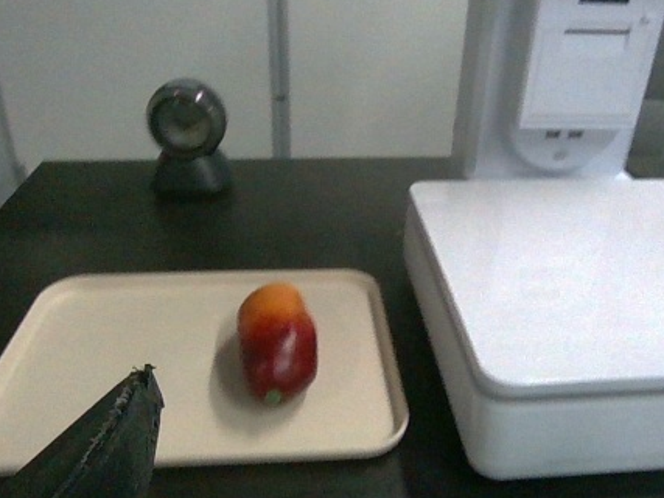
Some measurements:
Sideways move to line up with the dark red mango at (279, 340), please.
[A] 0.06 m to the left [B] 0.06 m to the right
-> [A]
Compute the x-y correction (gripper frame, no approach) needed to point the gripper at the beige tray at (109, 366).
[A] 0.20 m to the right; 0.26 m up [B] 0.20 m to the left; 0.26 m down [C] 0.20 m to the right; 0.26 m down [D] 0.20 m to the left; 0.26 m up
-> [B]
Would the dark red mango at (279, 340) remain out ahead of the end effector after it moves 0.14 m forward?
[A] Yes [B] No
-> [A]
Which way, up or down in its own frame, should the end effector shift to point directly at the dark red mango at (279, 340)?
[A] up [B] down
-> [B]
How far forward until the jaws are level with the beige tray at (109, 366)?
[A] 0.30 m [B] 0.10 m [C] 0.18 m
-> [A]
